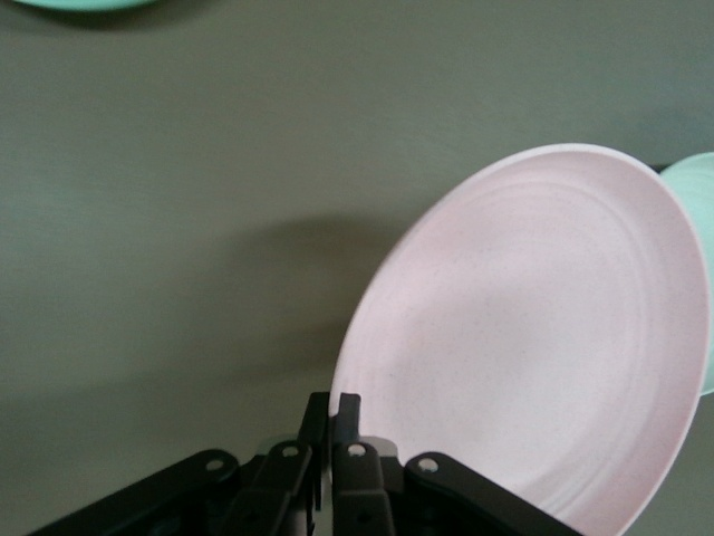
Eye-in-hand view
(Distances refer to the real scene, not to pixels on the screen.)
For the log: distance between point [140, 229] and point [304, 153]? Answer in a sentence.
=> I get 10.4 cm.
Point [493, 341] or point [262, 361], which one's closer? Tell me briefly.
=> Going with point [493, 341].
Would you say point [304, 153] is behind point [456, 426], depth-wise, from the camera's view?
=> Yes
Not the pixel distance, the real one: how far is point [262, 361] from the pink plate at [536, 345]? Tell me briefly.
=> approx 16.4 cm
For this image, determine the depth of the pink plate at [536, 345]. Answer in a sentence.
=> I'd estimate 18.4 cm.
